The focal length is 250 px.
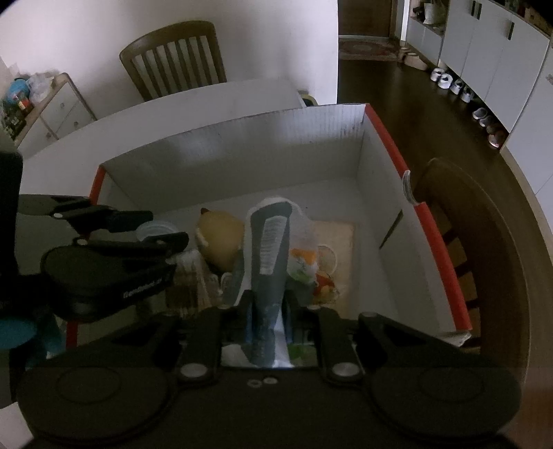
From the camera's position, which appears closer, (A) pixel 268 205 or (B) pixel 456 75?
(A) pixel 268 205

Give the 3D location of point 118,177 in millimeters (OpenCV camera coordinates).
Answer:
(-168, -63, 241)

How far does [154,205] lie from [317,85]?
115.0 cm

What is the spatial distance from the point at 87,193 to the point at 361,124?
17.04 inches

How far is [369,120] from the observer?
208 mm

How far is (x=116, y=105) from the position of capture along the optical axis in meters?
1.046

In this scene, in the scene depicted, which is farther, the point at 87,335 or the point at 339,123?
the point at 339,123

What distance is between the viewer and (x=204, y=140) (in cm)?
22.5

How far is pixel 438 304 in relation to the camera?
13.8 centimetres

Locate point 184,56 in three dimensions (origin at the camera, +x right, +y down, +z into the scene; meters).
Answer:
(-0.379, -0.781, 0.876)

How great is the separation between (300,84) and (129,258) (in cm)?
125.4

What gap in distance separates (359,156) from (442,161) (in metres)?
0.132

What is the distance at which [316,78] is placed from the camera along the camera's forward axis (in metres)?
1.080

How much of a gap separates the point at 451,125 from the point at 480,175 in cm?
45.6

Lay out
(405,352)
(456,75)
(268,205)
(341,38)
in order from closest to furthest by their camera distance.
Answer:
(405,352)
(268,205)
(456,75)
(341,38)

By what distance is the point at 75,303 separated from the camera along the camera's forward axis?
0.083 meters

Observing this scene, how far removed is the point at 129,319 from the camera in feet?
0.736

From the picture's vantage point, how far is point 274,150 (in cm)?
24.9

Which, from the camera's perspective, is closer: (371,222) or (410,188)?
(410,188)

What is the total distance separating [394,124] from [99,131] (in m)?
1.574

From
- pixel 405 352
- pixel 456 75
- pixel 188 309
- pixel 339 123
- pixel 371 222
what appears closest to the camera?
pixel 405 352

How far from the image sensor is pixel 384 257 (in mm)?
237

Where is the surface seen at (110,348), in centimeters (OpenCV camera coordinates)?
(-4.5, 3.2, 5.7)
